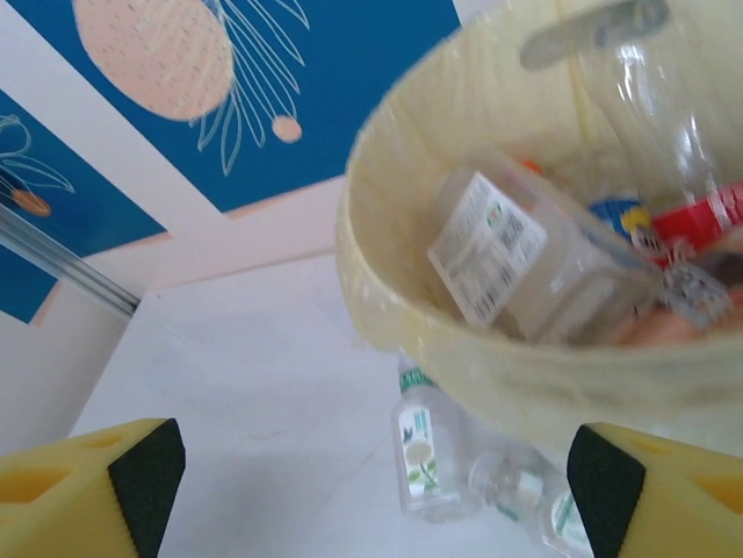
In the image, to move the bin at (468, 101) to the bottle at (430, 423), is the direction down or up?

Down

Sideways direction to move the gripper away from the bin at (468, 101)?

Left

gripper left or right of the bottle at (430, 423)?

Left

